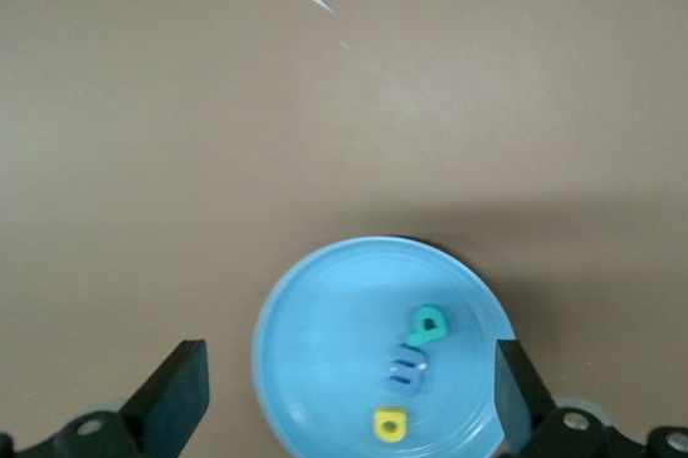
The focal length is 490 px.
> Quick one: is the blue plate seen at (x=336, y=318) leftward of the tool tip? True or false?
True.
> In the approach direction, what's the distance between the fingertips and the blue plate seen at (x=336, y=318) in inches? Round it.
For the fingertips to be even with the blue plate seen at (x=336, y=318), the arm must advance 8 inches.
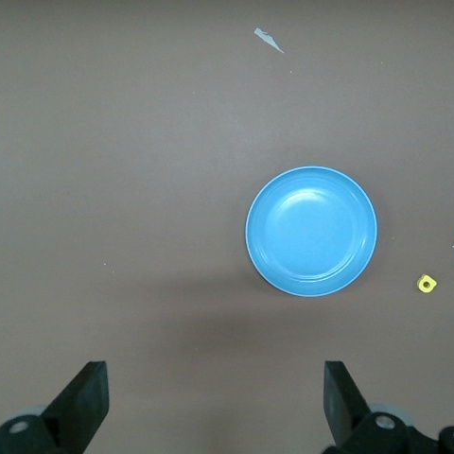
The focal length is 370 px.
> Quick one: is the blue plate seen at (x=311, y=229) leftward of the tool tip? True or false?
False.
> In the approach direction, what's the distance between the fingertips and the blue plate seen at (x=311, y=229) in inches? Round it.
For the fingertips to be even with the blue plate seen at (x=311, y=229), the arm must advance 16 inches.
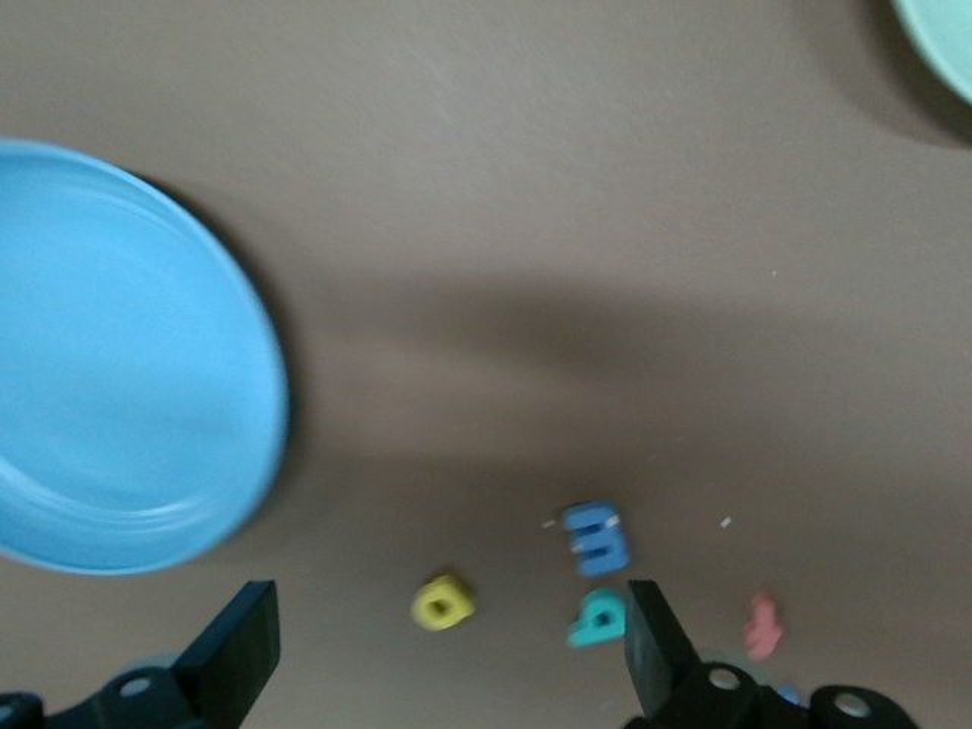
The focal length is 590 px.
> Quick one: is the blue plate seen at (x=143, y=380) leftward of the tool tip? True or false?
True.
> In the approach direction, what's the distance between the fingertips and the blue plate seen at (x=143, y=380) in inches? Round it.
For the fingertips to be even with the blue plate seen at (x=143, y=380), the arm must advance 5 inches.
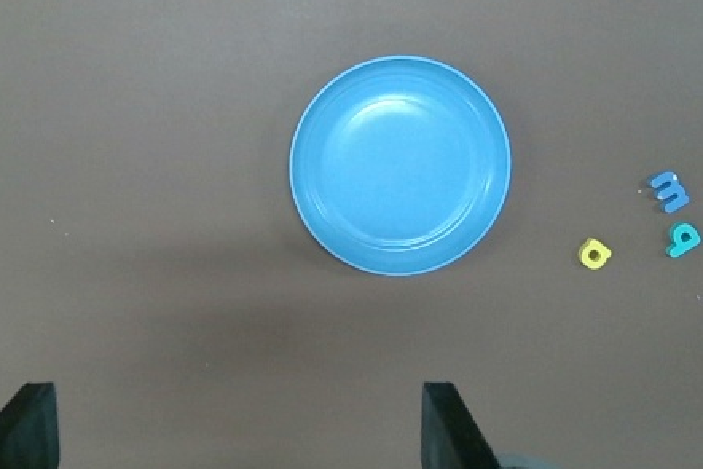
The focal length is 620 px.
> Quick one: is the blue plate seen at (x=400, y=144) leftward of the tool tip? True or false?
False.
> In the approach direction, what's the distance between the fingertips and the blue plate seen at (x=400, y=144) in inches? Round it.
For the fingertips to be even with the blue plate seen at (x=400, y=144), the arm must advance 16 inches.
